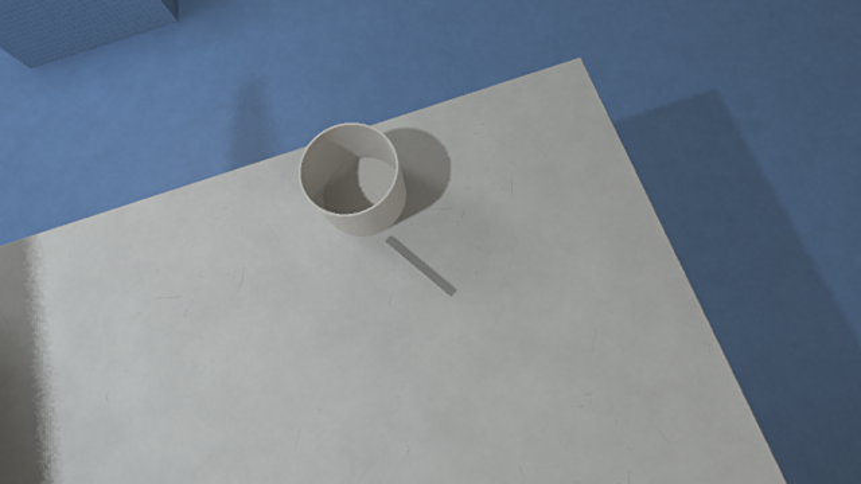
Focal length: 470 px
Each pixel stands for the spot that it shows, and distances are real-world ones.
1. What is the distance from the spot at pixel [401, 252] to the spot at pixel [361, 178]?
Approx. 11.1 cm.
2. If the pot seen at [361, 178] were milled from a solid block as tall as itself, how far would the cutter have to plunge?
Approx. 8.1 cm.
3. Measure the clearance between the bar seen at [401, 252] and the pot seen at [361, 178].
Approx. 1.1 cm.
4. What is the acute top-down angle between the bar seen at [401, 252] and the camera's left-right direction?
Approx. 41°.
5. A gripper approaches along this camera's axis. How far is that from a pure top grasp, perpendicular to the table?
Approx. 16°.
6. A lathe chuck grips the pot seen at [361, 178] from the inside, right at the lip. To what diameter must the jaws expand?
Approx. 10.5 cm.
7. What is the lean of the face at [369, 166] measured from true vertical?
Approx. 89°.
